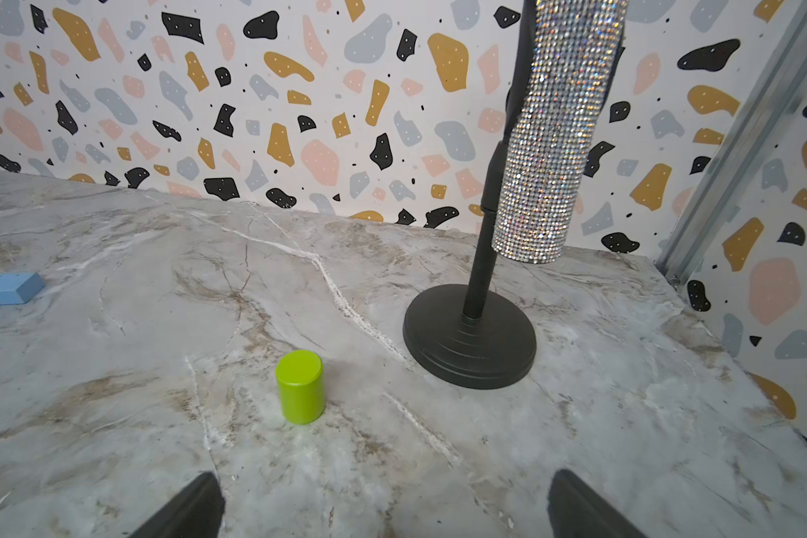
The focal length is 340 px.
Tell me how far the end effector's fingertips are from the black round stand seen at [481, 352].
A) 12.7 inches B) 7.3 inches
B
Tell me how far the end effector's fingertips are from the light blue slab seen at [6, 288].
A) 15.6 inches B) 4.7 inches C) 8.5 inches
A
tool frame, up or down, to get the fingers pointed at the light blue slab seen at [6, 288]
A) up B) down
B
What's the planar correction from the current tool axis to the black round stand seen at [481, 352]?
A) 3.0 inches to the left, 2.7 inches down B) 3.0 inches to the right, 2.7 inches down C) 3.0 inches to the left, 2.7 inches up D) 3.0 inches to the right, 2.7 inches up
B
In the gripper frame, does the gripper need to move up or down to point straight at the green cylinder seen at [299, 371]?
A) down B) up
A
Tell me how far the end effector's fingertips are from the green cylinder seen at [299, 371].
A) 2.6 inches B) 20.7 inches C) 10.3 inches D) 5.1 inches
D
